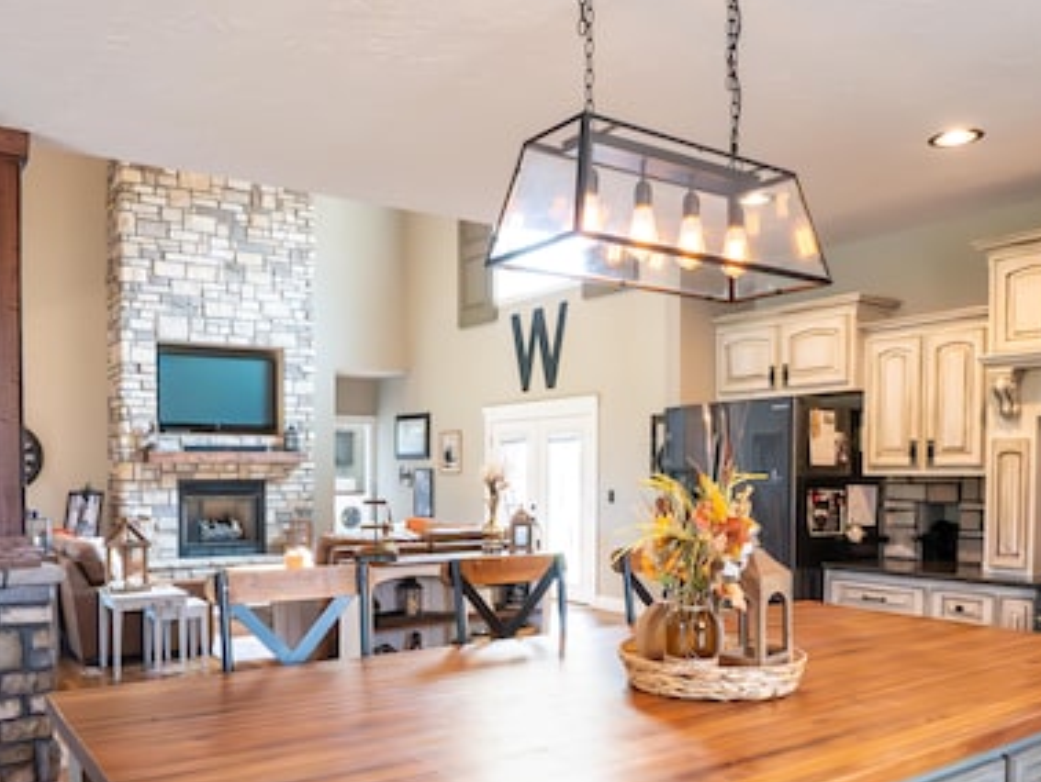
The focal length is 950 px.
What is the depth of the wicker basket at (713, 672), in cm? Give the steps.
Edge pixels: (624, 668), (802, 678)
Real span: about 37.4 cm
Span in the image = sqrt((802 - 624)^2 + (678 - 668)^2) = 178 px
Distance = focal length * real span / span in the image = 950 * 37.4 / 178 = 199.6 cm
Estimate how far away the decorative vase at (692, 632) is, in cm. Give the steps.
Edge pixels: (664, 632), (720, 632)
Real span: about 12.4 cm
Span in the image = 720 - 664 = 56 px
Distance = focal length * real span / span in the image = 950 * 12.4 / 56 = 210.4 cm
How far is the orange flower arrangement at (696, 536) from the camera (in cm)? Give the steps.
Edge pixels: (699, 472), (699, 606)
Real span: about 29.0 cm
Span in the image = 606 - 472 = 134 px
Distance = focal length * real span / span in the image = 950 * 29.0 / 134 = 205.6 cm
